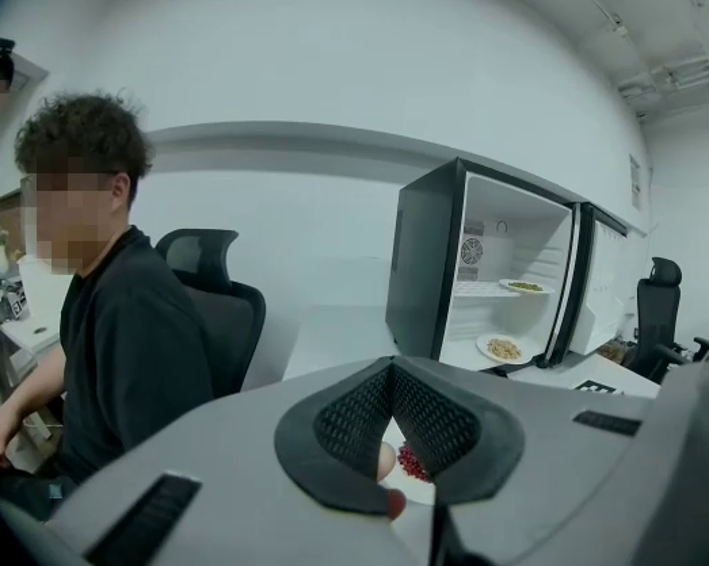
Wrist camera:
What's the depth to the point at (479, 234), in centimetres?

54.8 centimetres

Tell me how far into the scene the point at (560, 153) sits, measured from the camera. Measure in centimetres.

67.4 centimetres

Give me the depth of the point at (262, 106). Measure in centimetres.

58.2 centimetres

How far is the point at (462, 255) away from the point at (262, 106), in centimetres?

89.5 centimetres

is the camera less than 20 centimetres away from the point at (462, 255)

nope

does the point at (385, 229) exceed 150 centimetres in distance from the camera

nope

